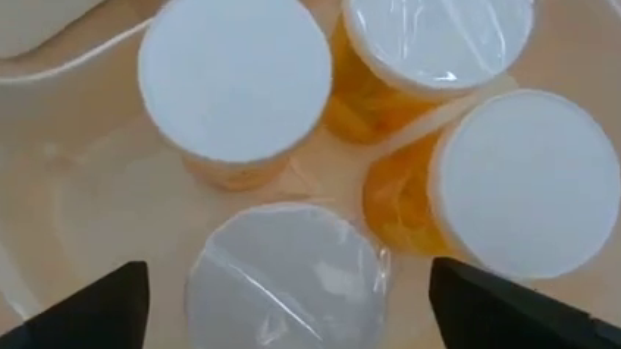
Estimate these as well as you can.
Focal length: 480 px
Which is further off, the spot at pixel (x=248, y=282) or the spot at pixel (x=361, y=200)?

The spot at pixel (x=361, y=200) is the more distant one.

What's the depth to the spot at pixel (x=128, y=157)?

Close to 167 mm.

which one is more distant the spot at pixel (x=370, y=195) or the spot at pixel (x=182, y=32)

The spot at pixel (x=370, y=195) is farther.

distance camera the spot at pixel (x=82, y=186)

It's roughly 163 mm from the lens.

At what distance from the camera does the spot at pixel (x=331, y=203) appear?

179 mm.

Tell me how far it is between the spot at pixel (x=331, y=203) and the spot at pixel (x=128, y=157).

Somewhere around 76 mm.

For the log: distance between the spot at pixel (x=248, y=282) and the spot at pixel (x=182, y=32)?

I'd say 59 mm.

